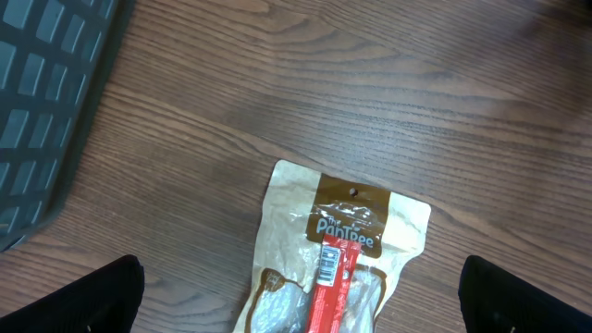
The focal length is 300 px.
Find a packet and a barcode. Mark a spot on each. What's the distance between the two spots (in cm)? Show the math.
Packet: at (317, 204), depth ≈ 27.0 cm
Barcode: at (329, 252), depth ≈ 25.8 cm
Difference in the image plane ≈ 4.1 cm
Depth difference = 27.0 - 25.8 = 1.2 cm
Total distance = √(difference in the image plane² + depth difference²) = √(4.1² + 1.2²) = 4.3 cm
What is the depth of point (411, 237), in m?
0.277
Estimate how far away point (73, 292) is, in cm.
6.9
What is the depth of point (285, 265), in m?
0.271
